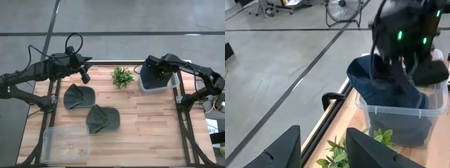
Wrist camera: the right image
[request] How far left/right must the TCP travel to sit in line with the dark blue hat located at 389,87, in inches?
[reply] right: 6.8 inches
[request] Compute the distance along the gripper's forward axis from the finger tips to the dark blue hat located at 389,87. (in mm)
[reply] 346 millimeters
